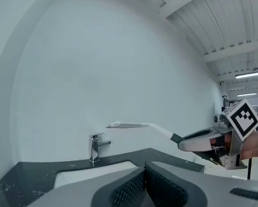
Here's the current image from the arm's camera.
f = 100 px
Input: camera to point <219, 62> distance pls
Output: 65.8in.
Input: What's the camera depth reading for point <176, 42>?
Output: 47.7in.
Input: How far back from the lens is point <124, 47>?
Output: 31.0in.
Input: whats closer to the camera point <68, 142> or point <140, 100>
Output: Point <68, 142>.
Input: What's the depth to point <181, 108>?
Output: 43.2in.
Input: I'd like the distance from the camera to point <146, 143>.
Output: 31.0in.
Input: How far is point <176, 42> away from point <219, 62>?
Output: 61.4in.
